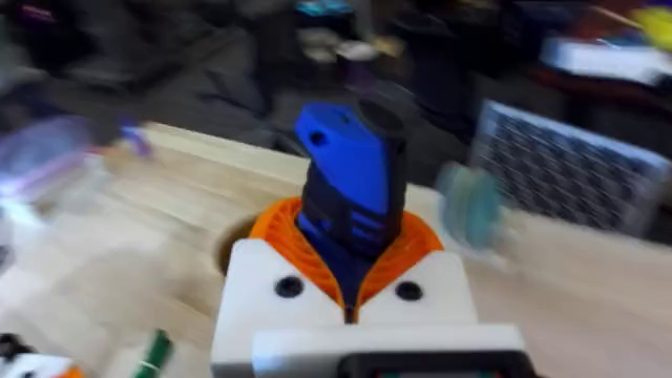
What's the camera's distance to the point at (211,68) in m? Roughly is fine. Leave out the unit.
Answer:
3.9
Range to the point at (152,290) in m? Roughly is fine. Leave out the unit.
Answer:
0.6
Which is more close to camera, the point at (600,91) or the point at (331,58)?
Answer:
point at (600,91)
